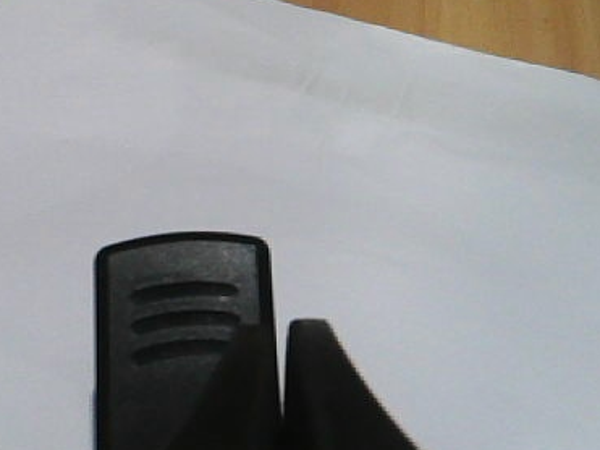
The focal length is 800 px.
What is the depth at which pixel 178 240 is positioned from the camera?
152 millimetres

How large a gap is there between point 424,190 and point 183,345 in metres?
0.137

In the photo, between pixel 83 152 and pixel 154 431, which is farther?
pixel 83 152

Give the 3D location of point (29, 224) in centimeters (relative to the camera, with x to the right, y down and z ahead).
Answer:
(-8.6, 0.0, 25.3)

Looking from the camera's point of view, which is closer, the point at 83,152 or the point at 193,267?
the point at 193,267

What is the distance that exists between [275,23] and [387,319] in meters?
0.131

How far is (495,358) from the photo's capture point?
232 millimetres

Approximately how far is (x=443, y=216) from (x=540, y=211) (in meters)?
0.032

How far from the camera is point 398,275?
0.245 m

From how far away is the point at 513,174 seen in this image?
26.8 centimetres

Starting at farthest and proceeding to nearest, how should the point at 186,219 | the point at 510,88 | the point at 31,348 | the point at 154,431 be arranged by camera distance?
the point at 510,88
the point at 186,219
the point at 31,348
the point at 154,431

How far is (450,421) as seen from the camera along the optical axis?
22.1 cm

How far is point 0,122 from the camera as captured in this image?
0.277 meters

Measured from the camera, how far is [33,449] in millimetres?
213

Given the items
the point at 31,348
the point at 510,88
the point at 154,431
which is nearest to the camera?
the point at 154,431

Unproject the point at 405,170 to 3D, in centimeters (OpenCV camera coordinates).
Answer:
(3.5, -1.8, 26.7)

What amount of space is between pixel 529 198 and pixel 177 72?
13.3cm

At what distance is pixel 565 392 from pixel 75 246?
0.150 metres

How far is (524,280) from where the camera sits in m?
0.246

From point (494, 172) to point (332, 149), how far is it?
0.054 metres

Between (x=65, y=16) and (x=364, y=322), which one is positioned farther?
(x=65, y=16)

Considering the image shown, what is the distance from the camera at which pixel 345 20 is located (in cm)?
30.8

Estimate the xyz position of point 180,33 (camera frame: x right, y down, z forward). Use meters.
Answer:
(-0.046, -0.074, 0.304)
